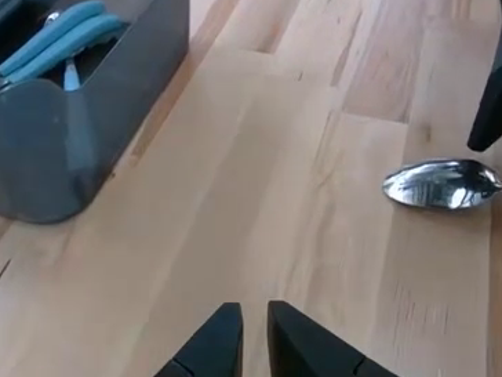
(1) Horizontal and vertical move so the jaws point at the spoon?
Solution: 9.9 cm to the right / 0.9 cm up
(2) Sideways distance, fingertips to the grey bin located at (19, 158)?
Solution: 9.1 cm to the left
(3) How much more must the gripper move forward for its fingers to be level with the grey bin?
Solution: Approx. 8.6 cm
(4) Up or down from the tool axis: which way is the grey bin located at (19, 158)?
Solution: Up
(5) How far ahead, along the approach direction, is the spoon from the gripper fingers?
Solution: Approx. 11.8 cm
